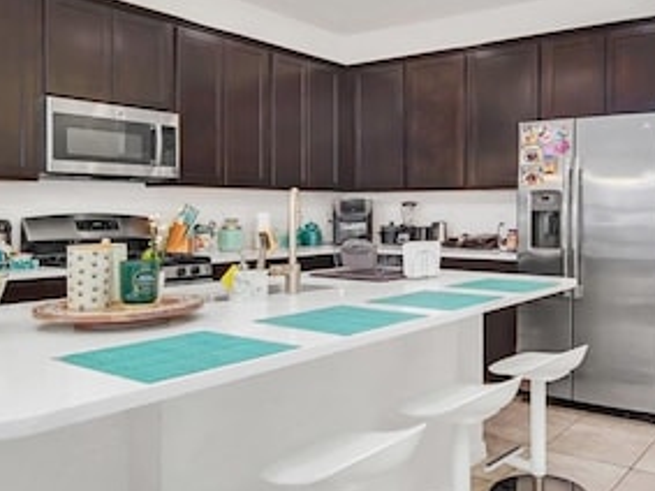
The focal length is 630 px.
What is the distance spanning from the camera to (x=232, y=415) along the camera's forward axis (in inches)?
70.0

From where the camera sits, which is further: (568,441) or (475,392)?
(568,441)

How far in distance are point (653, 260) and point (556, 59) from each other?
5.20 ft

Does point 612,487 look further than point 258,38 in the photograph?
No

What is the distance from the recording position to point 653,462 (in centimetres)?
284

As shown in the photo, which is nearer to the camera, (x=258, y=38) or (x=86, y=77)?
(x=86, y=77)

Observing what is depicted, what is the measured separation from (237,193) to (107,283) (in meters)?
3.20

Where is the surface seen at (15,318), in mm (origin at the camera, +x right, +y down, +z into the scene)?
(-818, 192, 1970)

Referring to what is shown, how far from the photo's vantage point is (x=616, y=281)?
11.4 feet

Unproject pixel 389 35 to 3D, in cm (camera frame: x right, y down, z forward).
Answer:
(58, -184, 548)

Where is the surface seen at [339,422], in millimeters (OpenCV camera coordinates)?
(57, 564, 2096)

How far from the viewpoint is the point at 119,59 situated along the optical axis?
4014 mm

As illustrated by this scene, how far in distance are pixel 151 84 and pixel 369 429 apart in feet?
9.16

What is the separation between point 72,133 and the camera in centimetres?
383

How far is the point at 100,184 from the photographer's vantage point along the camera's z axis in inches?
168

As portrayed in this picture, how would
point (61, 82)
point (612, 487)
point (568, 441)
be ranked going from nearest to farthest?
point (612, 487) < point (568, 441) < point (61, 82)

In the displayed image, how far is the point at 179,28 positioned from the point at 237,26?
2.41ft

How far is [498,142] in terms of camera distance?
4419 millimetres

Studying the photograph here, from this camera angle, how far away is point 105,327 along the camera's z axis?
5.73 feet

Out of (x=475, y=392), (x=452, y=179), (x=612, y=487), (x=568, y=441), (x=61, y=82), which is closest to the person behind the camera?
(x=475, y=392)

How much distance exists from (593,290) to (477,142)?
4.90 feet

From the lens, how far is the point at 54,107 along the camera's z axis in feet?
12.3

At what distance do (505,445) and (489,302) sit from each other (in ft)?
4.88
